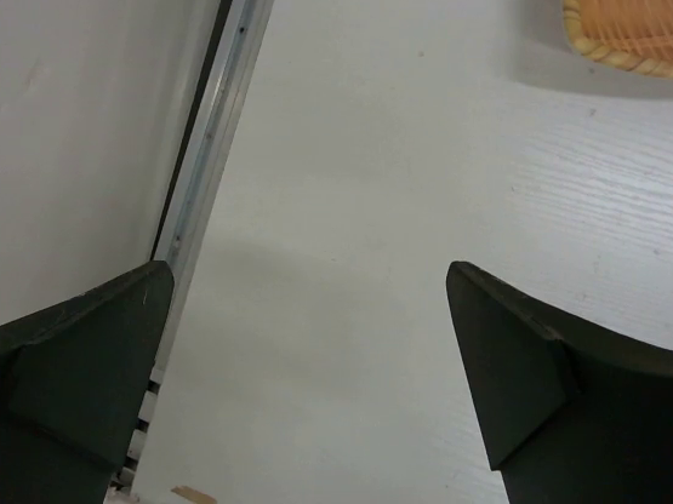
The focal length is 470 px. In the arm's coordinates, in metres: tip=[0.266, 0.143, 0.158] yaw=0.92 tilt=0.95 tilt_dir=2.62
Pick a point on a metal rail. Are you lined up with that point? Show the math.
Metal rail: at (216, 129)
Where the gripper would land if lowered vertically: (354, 259)
Offset right in the image ≈ -0.092 m
Offset up in the image ≈ 0.087 m
Image right, in the arm's axes = (cos(yaw), sin(yaw)) = (cos(0.92), sin(0.92)) = (0.606, 0.796)
Image up, in the arm's axes = (-sin(yaw), cos(yaw)) = (-0.796, 0.606)
Move = offset right * image right + offset up * image up = -0.092 * (0.606, 0.796) + 0.087 * (-0.796, 0.606) = (-0.125, -0.021) m
Goal = tip + move = (0.266, 0.143) + (-0.125, -0.021) = (0.141, 0.122) m
Distance to move = sqrt((-0.125)^2 + (-0.021)^2) = 0.127 m
Lined up (within 0.02 m)? 0.127 >= 0.02, so no
